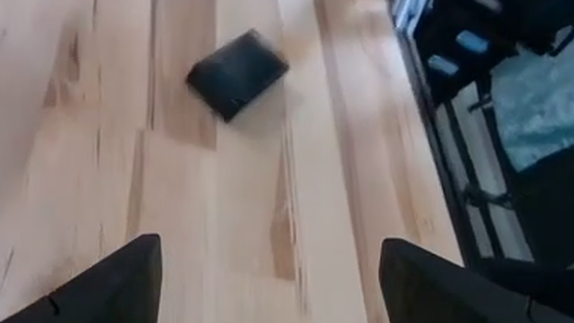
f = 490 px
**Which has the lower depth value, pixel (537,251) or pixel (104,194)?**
pixel (104,194)

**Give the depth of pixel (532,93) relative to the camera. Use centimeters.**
232.9

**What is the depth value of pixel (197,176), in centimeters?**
23.8

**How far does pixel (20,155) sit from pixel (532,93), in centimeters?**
247.1

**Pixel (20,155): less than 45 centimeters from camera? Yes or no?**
yes

